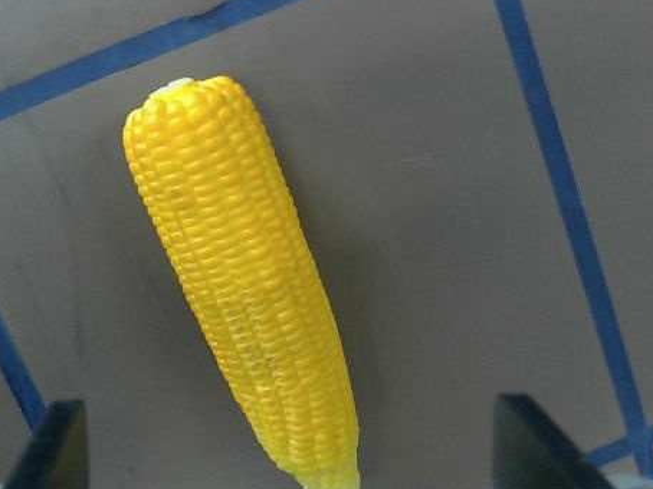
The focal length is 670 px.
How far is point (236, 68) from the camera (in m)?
0.26
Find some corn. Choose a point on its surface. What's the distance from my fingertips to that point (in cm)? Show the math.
Where the fingertips would meet: pixel (284, 412), depth ≈ 16.0 cm
Corn: pixel (238, 288), depth ≈ 22.7 cm
Ahead = object depth - fingertip depth = 22.7 - 16.0 = 6.7 cm
Right of the fingertips ≈ -1.1 cm
Down from the fingertips ≈ -1.8 cm
Total distance = √(ahead² + right² + down²) = √(6.7² + (-1.1)² + (-1.8)²) = 7.0 cm
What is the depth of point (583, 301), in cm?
28.4
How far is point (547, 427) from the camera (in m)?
0.13
